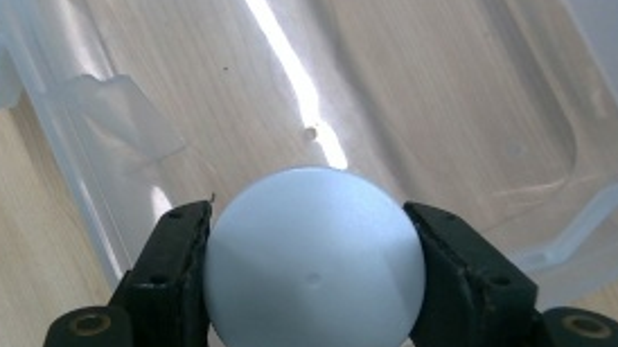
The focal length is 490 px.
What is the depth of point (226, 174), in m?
0.220
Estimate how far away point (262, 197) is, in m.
0.085
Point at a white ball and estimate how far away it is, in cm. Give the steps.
Location: (314, 276)
Endpoints: (206, 278), (422, 278)
Size in the image = 422 − 206 = 216 px
Real size ≈ 3.7 cm
Distance from the camera = focal length × real size / size in the image = 490 × 3.7 / 216 = 8.4 cm
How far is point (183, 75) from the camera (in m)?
0.223
